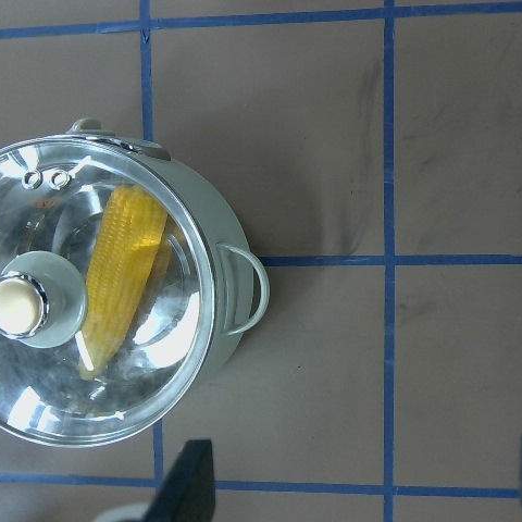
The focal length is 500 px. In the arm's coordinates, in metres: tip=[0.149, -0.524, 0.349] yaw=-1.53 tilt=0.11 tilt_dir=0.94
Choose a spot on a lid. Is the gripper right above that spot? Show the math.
Lid: at (82, 361)
Where the gripper would land: (369, 310)
Error right in the picture ~ -0.245 m
Error up in the picture ~ -0.029 m
Picture right, in the arm's axes = (cos(yaw), sin(yaw)) = (cos(-1.53), sin(-1.53)) = (0.041, -0.999)
Picture up, in the arm's axes = (-sin(yaw), cos(yaw)) = (0.999, 0.041)
Move = error right * picture right + error up * picture up = -0.245 * (0.041, -0.999) + (-0.029) * (0.999, 0.041) = (-0.039, 0.244) m
Goal = tip + move = (0.149, -0.524) + (-0.039, 0.244) = (0.110, -0.280) m
Length of the move = sqrt((-0.039)**2 + 0.244**2) = 0.247 m
Lined up (within 0.02 m)? 0.247 >= 0.02, so no
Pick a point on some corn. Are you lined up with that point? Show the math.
Corn: at (128, 239)
Where the gripper would land: (369, 310)
Error right in the picture ~ -0.200 m
Error up in the picture ~ 0.074 m
Picture right, in the arm's axes = (cos(yaw), sin(yaw)) = (cos(-1.53), sin(-1.53)) = (0.041, -0.999)
Picture up, in the arm's axes = (-sin(yaw), cos(yaw)) = (0.999, 0.041)
Move = error right * picture right + error up * picture up = -0.200 * (0.041, -0.999) + 0.074 * (0.999, 0.041) = (0.066, 0.203) m
Goal = tip + move = (0.149, -0.524) + (0.066, 0.203) = (0.215, -0.321) m
Length of the move = sqrt(0.066**2 + 0.203**2) = 0.213 m
Lined up (within 0.02 m)? 0.213 >= 0.02, so no
